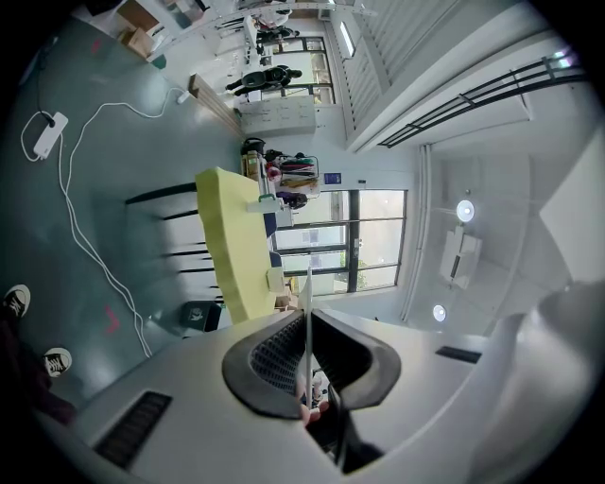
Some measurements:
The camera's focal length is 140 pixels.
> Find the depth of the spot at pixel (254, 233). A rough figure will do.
around 3 feet
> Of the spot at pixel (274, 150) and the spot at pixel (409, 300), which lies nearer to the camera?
the spot at pixel (274, 150)
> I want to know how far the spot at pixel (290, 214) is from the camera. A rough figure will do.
around 12 feet
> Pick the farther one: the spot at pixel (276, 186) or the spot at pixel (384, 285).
the spot at pixel (384, 285)
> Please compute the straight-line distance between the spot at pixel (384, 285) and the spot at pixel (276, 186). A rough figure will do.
around 17 feet
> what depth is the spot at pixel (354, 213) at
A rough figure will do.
around 14 feet
